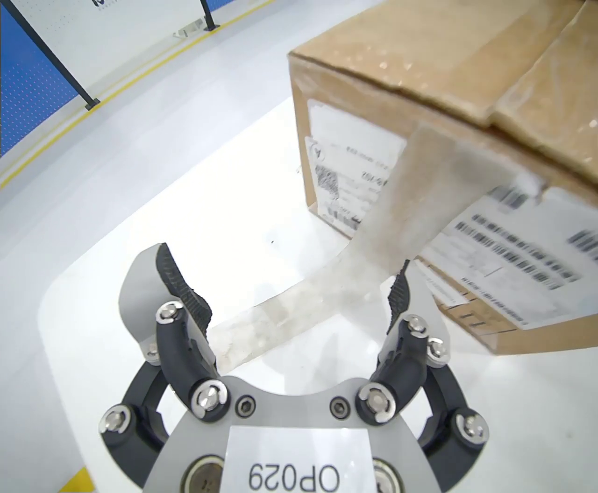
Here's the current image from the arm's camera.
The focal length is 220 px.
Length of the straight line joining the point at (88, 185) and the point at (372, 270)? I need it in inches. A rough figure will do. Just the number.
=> 75
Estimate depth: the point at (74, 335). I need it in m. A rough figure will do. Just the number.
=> 0.25
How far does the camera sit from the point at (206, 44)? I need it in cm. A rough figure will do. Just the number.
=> 202
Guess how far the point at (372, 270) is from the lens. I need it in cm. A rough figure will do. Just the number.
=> 22
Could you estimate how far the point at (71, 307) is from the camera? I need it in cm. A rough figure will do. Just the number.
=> 26
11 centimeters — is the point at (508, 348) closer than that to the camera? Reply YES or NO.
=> NO
